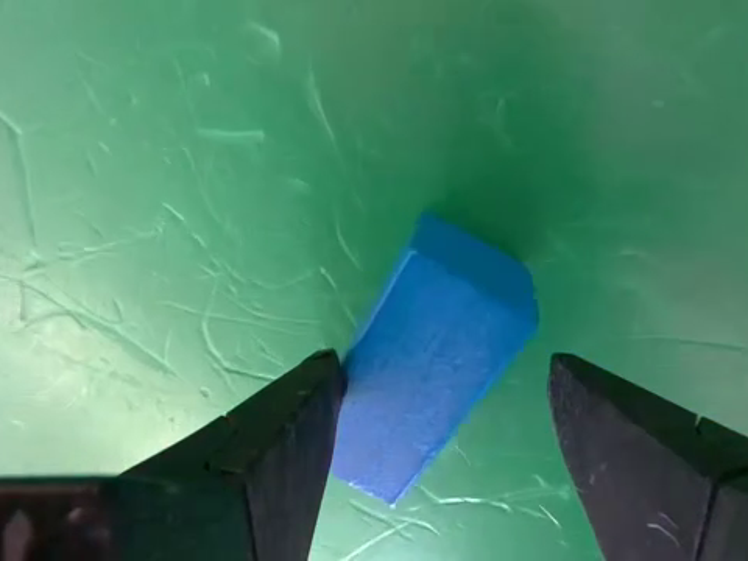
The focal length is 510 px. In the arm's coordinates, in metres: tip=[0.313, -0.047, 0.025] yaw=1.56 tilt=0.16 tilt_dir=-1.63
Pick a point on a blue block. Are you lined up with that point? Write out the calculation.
Blue block: at (433, 351)
Where the gripper would land: (446, 372)
Error right in the image ~ -0.002 m
Error up in the image ~ 0.009 m
Image right, in the arm's axes = (cos(yaw), sin(yaw)) = (cos(1.56), sin(1.56)) = (0.011, 1.000)
Image up, in the arm's axes = (-sin(yaw), cos(yaw)) = (-1.000, 0.011)
Move = error right * image right + error up * image up = -0.002 * (0.011, 1.000) + 0.009 * (-1.000, 0.011) = (-0.009, -0.002) m
Goal = tip + move = (0.313, -0.047) + (-0.009, -0.002) = (0.304, -0.049) m
Distance to move = sqrt((-0.009)**2 + (-0.002)**2) = 0.009 m
Lined up (within 0.02 m)? 0.009 < 0.02, so yes
